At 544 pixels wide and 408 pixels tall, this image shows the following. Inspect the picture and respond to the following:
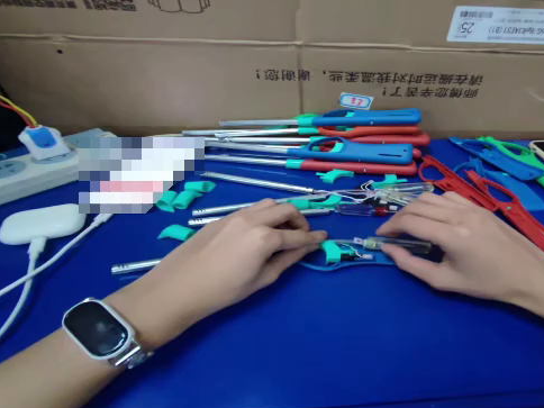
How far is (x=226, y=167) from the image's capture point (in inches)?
18.48

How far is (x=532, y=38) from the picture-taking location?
0.329 meters

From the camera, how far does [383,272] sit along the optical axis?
0.303 m

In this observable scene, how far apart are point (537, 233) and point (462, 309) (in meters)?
0.140

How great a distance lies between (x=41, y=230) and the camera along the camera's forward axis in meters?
0.377

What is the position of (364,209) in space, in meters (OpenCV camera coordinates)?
(0.097, 0.008, 0.363)

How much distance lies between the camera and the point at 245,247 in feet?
0.859

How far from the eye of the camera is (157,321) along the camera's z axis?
25.2 cm

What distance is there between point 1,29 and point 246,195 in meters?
0.342

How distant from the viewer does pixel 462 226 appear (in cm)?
23.4

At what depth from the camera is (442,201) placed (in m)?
0.275

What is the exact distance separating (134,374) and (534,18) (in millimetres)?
545

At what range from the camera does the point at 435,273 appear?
261mm

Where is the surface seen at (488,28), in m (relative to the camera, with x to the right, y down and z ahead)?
(0.238, -0.257, 0.328)

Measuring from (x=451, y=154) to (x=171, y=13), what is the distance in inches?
15.48

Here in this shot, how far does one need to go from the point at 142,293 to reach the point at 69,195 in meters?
0.229

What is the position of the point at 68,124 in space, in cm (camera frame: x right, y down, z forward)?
(-25.8, -14.3, 53.0)
